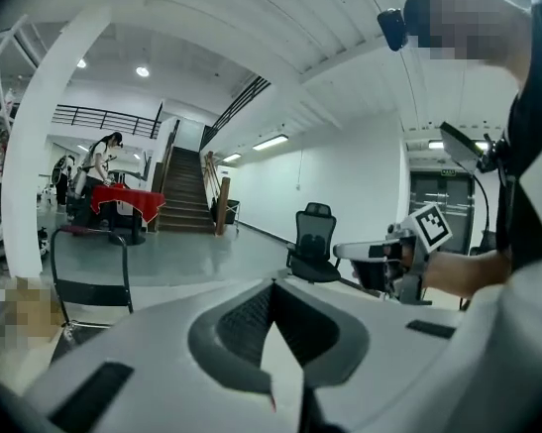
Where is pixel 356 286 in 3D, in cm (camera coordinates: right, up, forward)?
(128.4, -109.2, 199.7)

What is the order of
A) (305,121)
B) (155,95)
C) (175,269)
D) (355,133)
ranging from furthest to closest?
(155,95) → (305,121) → (355,133) → (175,269)

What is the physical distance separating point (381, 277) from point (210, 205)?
14.057ft

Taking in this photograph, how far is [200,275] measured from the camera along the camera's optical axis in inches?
56.39

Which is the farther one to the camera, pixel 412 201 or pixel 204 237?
pixel 412 201

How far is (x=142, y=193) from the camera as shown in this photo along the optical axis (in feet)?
5.046

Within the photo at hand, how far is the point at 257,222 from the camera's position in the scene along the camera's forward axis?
4.324m

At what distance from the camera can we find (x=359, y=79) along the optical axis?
129.1 cm

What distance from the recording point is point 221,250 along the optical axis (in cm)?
232.4

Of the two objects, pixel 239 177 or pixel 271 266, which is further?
pixel 239 177

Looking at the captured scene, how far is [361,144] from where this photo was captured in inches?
81.02

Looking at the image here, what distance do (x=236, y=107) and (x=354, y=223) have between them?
13.592ft

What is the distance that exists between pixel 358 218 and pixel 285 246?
1.585 metres

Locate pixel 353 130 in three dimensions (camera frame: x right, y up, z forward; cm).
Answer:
(142.9, 148.4, 214.7)

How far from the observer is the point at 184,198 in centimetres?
355.8

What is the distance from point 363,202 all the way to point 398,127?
52.30 inches

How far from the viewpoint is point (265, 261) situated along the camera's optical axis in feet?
7.139

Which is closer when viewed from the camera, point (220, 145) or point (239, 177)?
point (220, 145)

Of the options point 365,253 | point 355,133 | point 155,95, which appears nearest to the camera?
point 365,253

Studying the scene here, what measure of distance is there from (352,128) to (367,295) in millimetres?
2706

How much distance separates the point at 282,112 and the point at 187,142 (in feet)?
20.296

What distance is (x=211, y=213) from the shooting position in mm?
3653

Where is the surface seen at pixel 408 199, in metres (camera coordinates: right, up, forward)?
(3.839, 0.409, 3.257)
